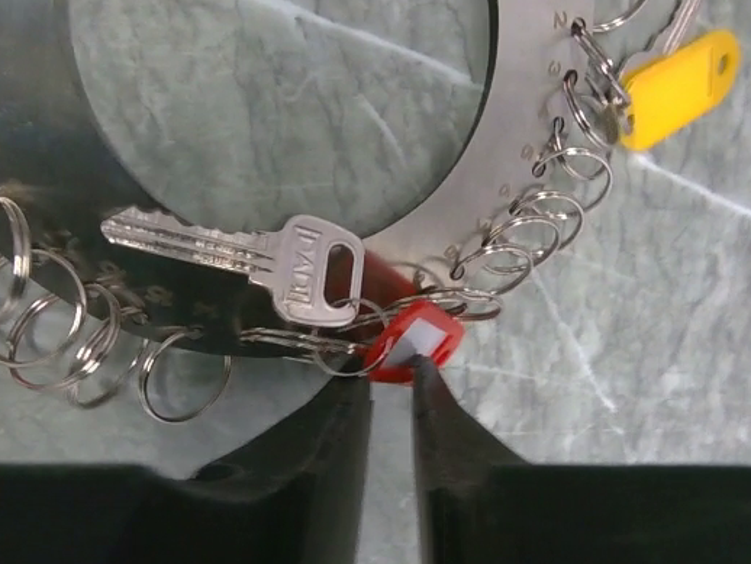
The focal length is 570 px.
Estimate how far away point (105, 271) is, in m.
0.11
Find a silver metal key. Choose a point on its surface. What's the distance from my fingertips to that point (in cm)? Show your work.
Where the fingertips would meet: at (388, 369), depth ≈ 14.9 cm
Silver metal key: at (284, 261), depth ≈ 11.8 cm
Forward = object depth − fingertip depth = 11.8 − 14.9 = -3.1 cm
Right of the fingertips ≈ -2.1 cm
Down from the fingertips ≈ -2.6 cm
Distance = √(forward² + right² + down²) = √((-3.1)² + (-2.1)² + (-2.6)²) = 4.6 cm
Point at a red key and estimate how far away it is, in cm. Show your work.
Position in the image: (425, 331)
Edges: (384, 382), (444, 312)
Size in the image = √((444 − 384)² + (382 − 312)²) = 92 px
Actual size ≈ 2.2 cm
Distance from the camera = focal length × actual size ÷ size in the image = 570 × 2.2 ÷ 92 = 13.6 cm
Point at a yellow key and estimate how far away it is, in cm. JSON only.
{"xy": [674, 90], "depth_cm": 15.9}
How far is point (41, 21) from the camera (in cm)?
9.6
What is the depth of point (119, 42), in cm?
10.2
